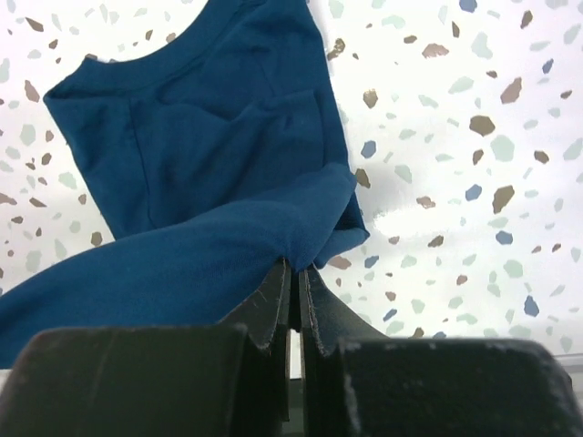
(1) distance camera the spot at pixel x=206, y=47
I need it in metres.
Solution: roughly 0.306 metres
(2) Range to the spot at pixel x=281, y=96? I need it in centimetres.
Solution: roughly 30.3 centimetres
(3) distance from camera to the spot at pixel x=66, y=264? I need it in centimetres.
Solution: roughly 18.3 centimetres
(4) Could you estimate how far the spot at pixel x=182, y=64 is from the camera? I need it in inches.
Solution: roughly 12.2 inches
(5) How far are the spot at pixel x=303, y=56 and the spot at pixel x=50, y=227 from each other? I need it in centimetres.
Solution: roughly 30.3 centimetres
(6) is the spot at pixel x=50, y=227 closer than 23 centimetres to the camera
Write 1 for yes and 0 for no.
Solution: 0
